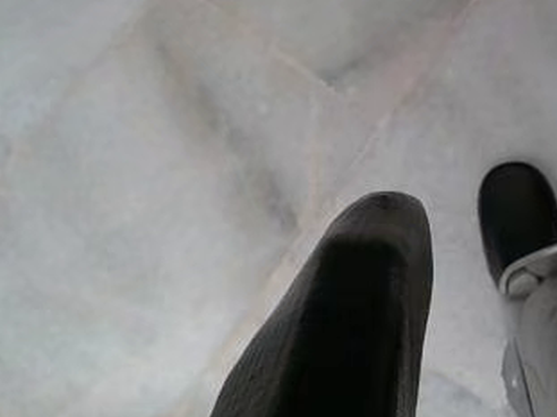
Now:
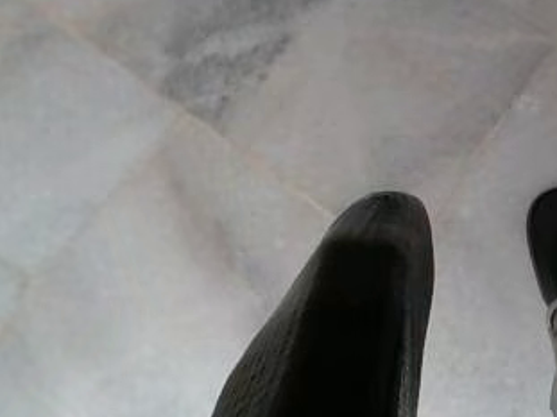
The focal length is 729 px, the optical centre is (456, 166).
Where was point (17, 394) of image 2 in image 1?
out of view
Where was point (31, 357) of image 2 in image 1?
[12, 224]
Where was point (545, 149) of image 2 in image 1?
[531, 11]
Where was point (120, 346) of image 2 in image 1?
[101, 212]
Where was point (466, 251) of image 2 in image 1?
[450, 114]
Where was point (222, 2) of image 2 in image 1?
out of view
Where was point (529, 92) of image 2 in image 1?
out of view
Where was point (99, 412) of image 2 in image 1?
[78, 279]
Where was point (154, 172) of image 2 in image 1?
[140, 37]
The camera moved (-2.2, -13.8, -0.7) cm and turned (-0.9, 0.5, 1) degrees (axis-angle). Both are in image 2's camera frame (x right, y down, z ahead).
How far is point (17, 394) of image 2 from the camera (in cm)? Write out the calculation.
Same point in image 1: out of view, so can't triangulate
Depth by eye ≈ 73.0 cm
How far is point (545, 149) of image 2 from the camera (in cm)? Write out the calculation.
Same point in image 1: (531, 11)
Lens distortion: small
With the camera's turn undone = (531, 11) rotated by (0.9, -0.5, -1) degrees = (522, -2)
Parallax in y = -2 - 149 = -151 px
Pixels from centre = -2 - 166 = -168 px
Depth = (focal length · move down - pixels from centre · move ahead) / parallax = (729 · (-13.8) - (-168) · (-0.7)) / (-151) = (-10060.2 - 117.6) / (-151) = -10177.8 / (-151) = 67.4 cm
